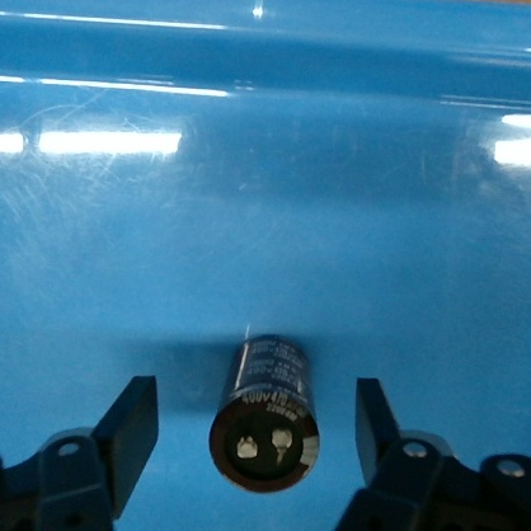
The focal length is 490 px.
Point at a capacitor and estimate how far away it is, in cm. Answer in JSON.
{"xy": [263, 436], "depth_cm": 13.3}
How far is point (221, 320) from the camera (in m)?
0.176
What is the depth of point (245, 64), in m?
0.147
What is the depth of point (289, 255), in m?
0.172
